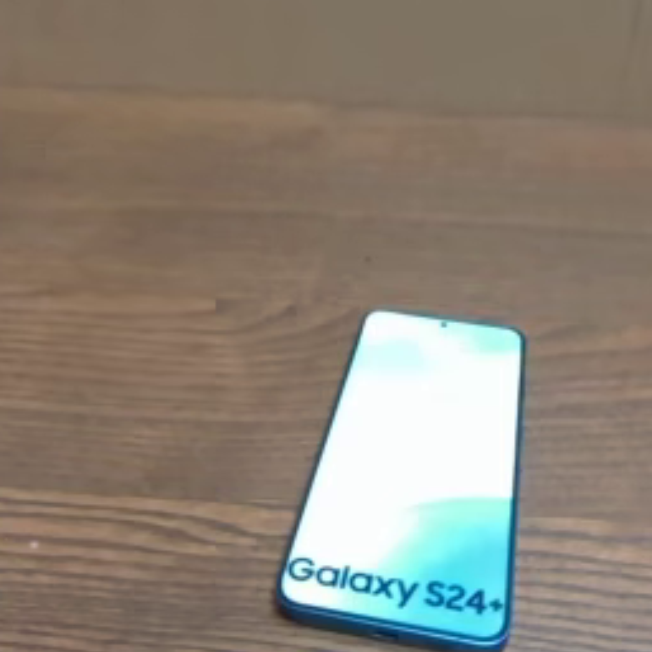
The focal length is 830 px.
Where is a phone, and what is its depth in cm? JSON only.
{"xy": [397, 567], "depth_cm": 27.0}
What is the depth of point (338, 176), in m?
0.520
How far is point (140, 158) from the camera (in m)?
0.528
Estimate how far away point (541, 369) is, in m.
0.370
